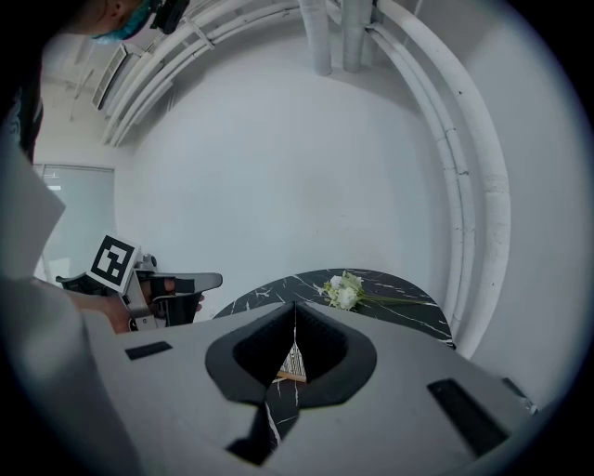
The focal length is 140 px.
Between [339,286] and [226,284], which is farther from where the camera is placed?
[226,284]

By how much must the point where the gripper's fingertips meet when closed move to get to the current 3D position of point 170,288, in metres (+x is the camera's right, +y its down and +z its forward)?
(-0.153, 0.015, 0.030)

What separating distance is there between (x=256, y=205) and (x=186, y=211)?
0.718m

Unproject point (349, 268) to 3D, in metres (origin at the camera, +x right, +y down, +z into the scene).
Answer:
(0.302, 0.185, 0.752)

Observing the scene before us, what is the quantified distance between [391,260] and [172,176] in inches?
74.46

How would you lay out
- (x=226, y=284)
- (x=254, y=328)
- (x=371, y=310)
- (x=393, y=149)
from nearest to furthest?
(x=254, y=328)
(x=371, y=310)
(x=393, y=149)
(x=226, y=284)

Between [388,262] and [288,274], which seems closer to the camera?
[388,262]

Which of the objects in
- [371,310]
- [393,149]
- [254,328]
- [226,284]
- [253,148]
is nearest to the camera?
[254,328]

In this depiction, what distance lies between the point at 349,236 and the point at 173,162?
5.491 feet

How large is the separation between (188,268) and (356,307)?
136.9 centimetres

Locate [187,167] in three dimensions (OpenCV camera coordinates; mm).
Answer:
(-945, -587, 963)

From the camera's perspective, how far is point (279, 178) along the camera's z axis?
791 millimetres

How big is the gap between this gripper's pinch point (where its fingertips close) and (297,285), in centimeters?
59.2

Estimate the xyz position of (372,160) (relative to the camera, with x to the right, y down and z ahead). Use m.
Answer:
(0.418, -0.410, 0.654)

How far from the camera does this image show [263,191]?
2.708 feet

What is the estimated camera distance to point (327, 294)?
530 mm

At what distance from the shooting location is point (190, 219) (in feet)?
3.310

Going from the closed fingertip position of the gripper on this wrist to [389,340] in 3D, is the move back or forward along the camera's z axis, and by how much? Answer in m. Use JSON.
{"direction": "back", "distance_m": 0.055}

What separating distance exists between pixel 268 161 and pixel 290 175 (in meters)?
0.171

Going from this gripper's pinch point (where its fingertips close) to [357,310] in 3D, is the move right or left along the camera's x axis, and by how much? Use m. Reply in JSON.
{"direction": "right", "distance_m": 0.201}

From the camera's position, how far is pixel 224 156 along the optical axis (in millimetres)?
863

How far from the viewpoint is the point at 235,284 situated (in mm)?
962

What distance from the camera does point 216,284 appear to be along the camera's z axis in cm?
17.5

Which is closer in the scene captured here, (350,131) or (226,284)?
(350,131)

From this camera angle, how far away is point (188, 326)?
0.058 metres

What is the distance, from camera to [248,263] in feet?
2.981

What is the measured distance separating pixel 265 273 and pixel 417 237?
3.065 ft
